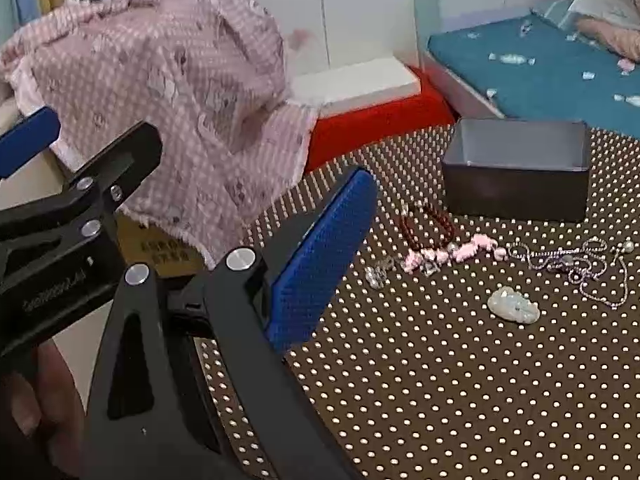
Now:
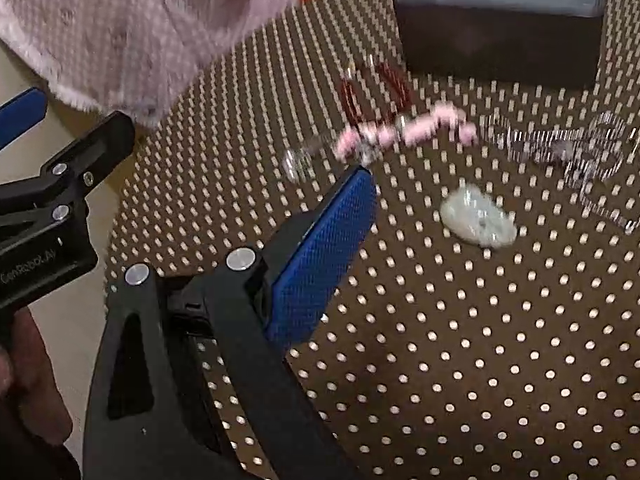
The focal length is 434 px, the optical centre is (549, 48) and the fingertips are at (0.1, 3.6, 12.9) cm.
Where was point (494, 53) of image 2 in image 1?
[513, 198]
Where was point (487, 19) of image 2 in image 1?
[503, 175]
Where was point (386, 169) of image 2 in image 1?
[444, 278]
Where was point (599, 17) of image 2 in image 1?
[586, 171]
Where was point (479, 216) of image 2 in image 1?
[514, 304]
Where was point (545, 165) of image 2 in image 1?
[555, 272]
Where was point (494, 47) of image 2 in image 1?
[512, 194]
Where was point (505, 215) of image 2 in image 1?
[531, 303]
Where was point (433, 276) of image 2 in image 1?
[487, 343]
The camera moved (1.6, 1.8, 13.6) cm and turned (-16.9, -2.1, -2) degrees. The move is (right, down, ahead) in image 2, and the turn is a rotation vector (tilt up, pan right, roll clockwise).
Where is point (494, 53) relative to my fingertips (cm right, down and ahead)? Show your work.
In image 1: (513, 198)
Lens distortion: small
Without the rotation = (513, 198) rotated by (16.9, 2.1, 2) degrees = (528, 63)
Shift in x = 528 − 494 = 34 px
Pixels from centre = 528 − 549 = -21 px
Depth = (focal length × move right − pixels from centre × move ahead) ÷ shift = (434 × 1.6 − (-21) × 13.6) ÷ 34 = (694.4 − (-285.6)) ÷ 34 = 980 ÷ 34 = 28.8 cm
Right of the camera = (x − centre x) × depth ÷ focal length = (494 − 549) × 28.8 ÷ 434 = -3.6 cm
Down from the camera = (y − centre y) × depth ÷ focal length = (53 − 48) × 28.8 ÷ 434 = 0.3 cm
From the fingertips = (right, down, depth) − fingertips = (-3.6, 0.3, 28.8) − (0.1, 3.6, 12.9) = (-3.7, -3.3, 15.9) cm
Between the fingers? no
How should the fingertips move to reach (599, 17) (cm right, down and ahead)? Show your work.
In image 1: (586, 171)
Lens distortion: too large to triangulate
Depth ≈ 27.2 cm
Right of the camera = (x − centre x) × depth ÷ focal length = (599 − 549) × 27.2 ÷ 434 = 3.1 cm
Down from the camera = (y − centre y) × depth ÷ focal length = (17 − 48) × 27.2 ÷ 434 = -1.9 cm
From the fingertips = (right, down, depth) − fingertips = (3.1, -1.9, 27.2) − (0.1, 3.6, 12.9) = (3.0, -5.5, 14.3) cm
Between the fingers? no
